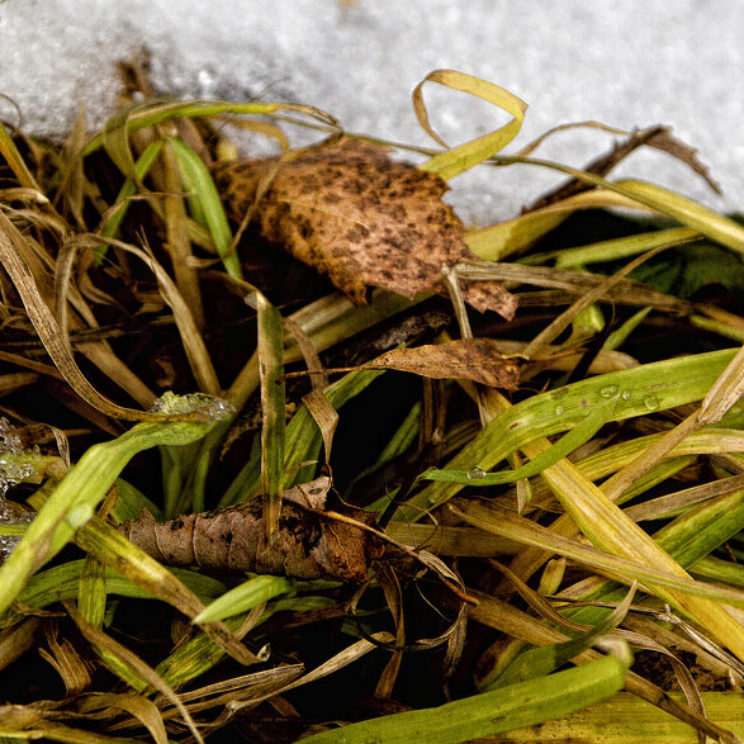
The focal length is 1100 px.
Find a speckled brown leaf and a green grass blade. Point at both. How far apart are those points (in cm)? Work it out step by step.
Speckled brown leaf: at (358, 218), depth: about 21.1 cm
Green grass blade: at (48, 536), depth: about 16.2 cm
Offset across the image: about 6.6 cm
Depth offset = 21.1 - 16.2 = 4.9 cm
Straight-line distance = sqrt(offset across the image^2 + depth offset^2) = sqrt(6.6^2 + 4.9^2) = 8.2 cm
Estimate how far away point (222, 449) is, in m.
0.201
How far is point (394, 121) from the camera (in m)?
0.264
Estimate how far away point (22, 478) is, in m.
0.190
